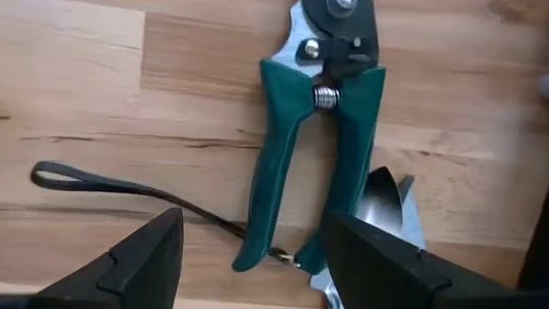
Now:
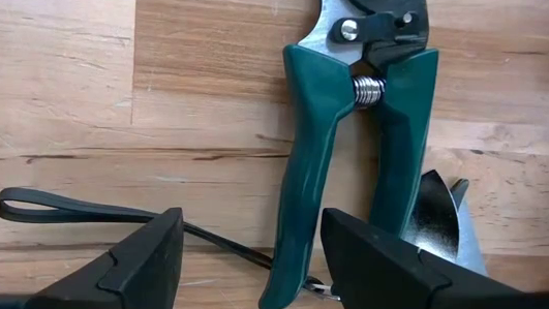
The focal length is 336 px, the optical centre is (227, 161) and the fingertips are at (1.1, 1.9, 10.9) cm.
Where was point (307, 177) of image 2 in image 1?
[272, 166]
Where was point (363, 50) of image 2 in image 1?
[323, 65]
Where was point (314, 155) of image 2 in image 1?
[279, 149]
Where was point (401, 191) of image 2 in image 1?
[351, 182]
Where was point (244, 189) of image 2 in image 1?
[225, 173]
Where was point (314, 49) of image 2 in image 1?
[283, 63]
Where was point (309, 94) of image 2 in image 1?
[277, 99]
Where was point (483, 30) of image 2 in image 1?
[432, 52]
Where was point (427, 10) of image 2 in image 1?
[377, 36]
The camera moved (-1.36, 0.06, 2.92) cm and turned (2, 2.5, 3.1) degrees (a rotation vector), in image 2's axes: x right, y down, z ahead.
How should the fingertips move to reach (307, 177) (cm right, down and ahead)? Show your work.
In image 1: (272, 166)
Lens distortion: small
Without the rotation = (272, 166) rotated by (-2, -2.5, -3.1) degrees = (258, 176)
Shift in x = 258 - 307 = -49 px
Pixels from centre = 258 - 227 = 31 px
Depth = (focal length * move right - pixels from centre * move ahead) / shift = (336 * (-1.36) - 31 * 2.92) / (-49) = (-456.96 - 90.52) / (-49) = -547.48 / (-49) = 11.2 cm
Right of the camera = (x - centre x) * depth / focal length = (307 - 227) * 11.2 / 336 = 2.7 cm
Down from the camera = (y - centre y) * depth / focal length = (177 - 161) * 11.2 / 336 = 0.5 cm
From the fingertips = (right, down, depth) - fingertips = (2.7, 0.5, 11.2) - (1.1, 1.9, 10.9) = (1.6, -1.4, 0.3) cm
Would closing now pinch that exact spot? maybe
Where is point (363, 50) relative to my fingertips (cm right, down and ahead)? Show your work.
In image 1: (323, 65)
Lens distortion: small
Without the rotation = (323, 65) rotated by (-2, -2.5, -3.1) degrees = (302, 74)
Shift in x = 302 - 363 = -61 px
Pixels from centre = 302 - 227 = 75 px
Depth = (focal length * move right - pixels from centre * move ahead) / shift = (336 * (-1.36) - 75 * 2.92) / (-61) = (-456.96 - 219) / (-61) = -675.96 / (-61) = 11.1 cm
Right of the camera = (x - centre x) * depth / focal length = (363 - 227) * 11.1 / 336 = 4.5 cm
Down from the camera = (y - centre y) * depth / focal length = (50 - 161) * 11.1 / 336 = -3.7 cm
From the fingertips = (right, down, depth) - fingertips = (4.5, -3.7, 11.1) - (1.1, 1.9, 10.9) = (3.4, -5.6, 0.2) cm
Would closing now pinch that exact spot? no
